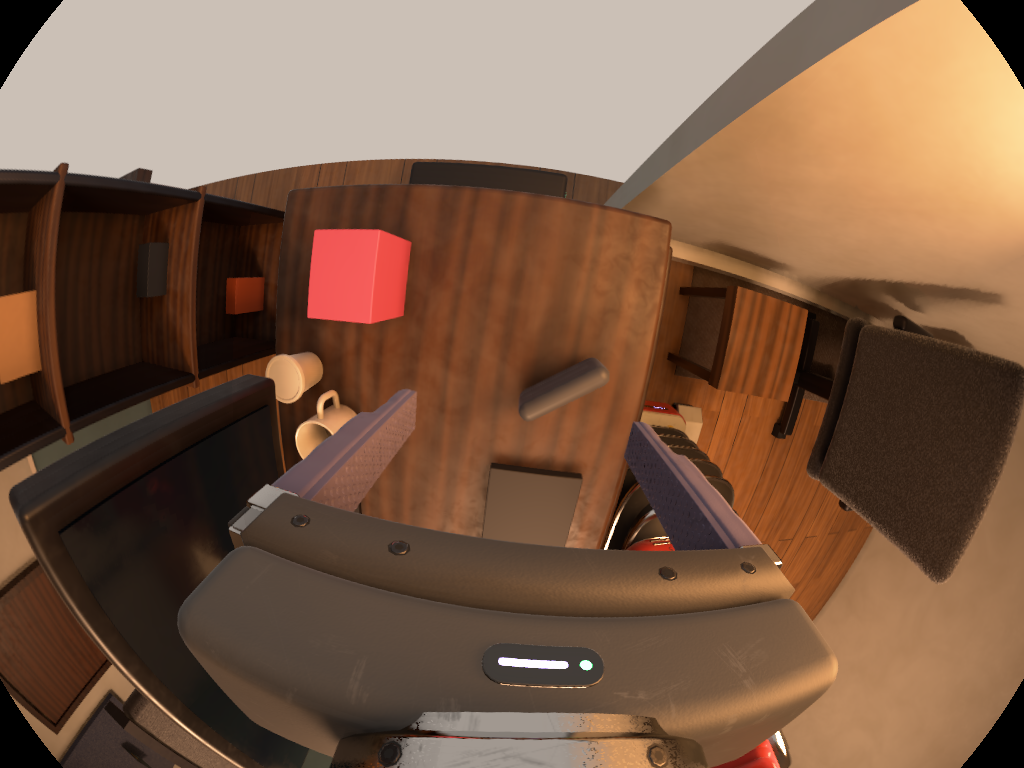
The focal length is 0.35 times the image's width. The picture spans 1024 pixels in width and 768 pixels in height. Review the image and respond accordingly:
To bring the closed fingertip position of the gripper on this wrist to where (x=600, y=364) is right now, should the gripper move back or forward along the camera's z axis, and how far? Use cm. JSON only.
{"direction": "forward", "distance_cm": 28.1}

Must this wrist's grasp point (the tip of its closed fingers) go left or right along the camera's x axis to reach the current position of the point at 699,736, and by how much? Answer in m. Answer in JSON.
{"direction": "right", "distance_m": 0.023}

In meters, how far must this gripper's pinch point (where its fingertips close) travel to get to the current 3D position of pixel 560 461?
0.416

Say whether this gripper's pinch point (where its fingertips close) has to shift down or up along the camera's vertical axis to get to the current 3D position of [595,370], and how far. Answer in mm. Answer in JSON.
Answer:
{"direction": "up", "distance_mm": 43}

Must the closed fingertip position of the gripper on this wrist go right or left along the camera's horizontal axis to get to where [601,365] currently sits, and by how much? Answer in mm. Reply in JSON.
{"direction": "right", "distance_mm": 117}

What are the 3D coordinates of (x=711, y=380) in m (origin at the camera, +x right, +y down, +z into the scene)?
(0.591, -0.010, 0.941)

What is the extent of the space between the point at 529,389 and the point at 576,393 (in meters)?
0.090

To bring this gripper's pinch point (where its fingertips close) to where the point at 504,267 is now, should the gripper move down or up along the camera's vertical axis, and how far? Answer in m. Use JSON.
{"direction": "up", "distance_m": 0.202}

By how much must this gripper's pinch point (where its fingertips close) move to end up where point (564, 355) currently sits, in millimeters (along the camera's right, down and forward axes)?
(76, -69, 347)

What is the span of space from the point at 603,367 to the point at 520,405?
127 millimetres

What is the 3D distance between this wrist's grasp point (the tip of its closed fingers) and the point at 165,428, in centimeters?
33.8

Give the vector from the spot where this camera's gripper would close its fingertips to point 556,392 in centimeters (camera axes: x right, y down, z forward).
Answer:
(5.4, -1.3, 27.4)

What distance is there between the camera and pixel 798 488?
1.448 metres

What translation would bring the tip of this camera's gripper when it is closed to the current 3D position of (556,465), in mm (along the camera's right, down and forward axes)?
(70, 117, 396)

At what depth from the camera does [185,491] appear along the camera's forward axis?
240mm

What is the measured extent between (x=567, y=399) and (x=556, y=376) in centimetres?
6.3

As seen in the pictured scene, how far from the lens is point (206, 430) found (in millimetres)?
280

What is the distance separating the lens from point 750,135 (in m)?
0.319

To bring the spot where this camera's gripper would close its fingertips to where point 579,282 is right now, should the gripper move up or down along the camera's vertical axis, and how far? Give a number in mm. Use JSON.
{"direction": "up", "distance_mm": 180}

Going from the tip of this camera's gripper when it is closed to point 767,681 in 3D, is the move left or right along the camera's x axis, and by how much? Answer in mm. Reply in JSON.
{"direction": "right", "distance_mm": 37}
